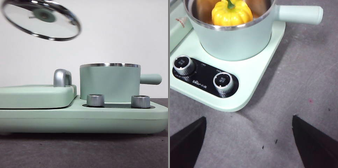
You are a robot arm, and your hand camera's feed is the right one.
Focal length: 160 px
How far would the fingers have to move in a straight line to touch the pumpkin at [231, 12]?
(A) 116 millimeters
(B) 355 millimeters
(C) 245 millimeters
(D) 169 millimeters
C
